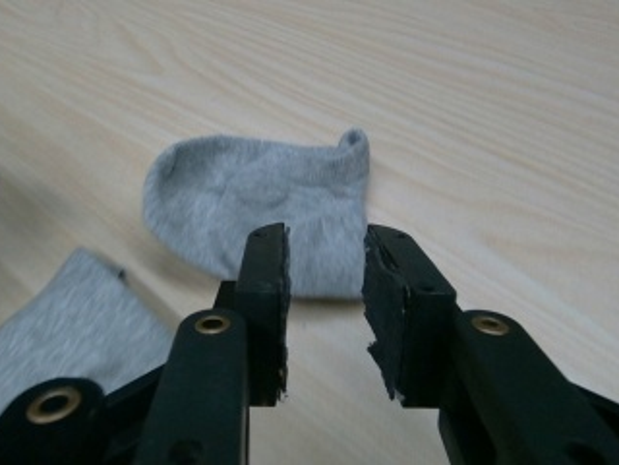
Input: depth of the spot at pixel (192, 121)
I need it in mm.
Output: 226mm.
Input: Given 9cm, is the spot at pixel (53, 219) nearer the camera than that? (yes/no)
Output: No.
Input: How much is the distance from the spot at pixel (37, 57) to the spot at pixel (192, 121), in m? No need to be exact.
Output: 0.12m.
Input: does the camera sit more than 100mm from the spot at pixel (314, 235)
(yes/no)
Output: Yes.
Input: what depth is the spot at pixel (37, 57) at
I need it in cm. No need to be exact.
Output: 26cm.
